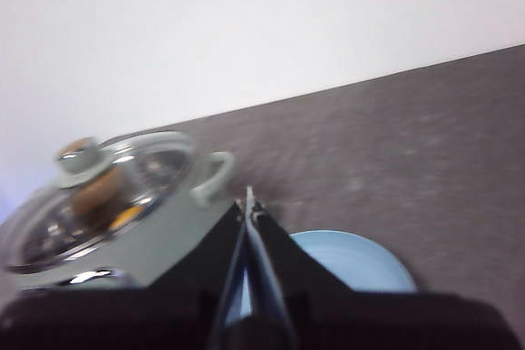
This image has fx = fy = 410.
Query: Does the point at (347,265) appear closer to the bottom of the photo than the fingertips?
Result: Yes.
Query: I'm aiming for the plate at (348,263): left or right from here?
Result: Right!
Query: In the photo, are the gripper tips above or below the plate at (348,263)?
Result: The gripper tips appear above the plate at (348,263) in the photo.
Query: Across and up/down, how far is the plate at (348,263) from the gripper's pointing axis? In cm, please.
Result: The in-plane displacement from the gripper axis to the plate at (348,263) amounts to 9.7 centimeters to the right and 18.6 centimeters down.
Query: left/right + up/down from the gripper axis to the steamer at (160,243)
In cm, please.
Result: Move the gripper 7.9 centimeters to the left and 15.6 centimeters down.
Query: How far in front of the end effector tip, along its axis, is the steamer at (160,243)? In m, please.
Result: About 0.194 meters, forward only.
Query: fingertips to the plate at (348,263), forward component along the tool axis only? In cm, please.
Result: I'd say 20.2 centimeters.
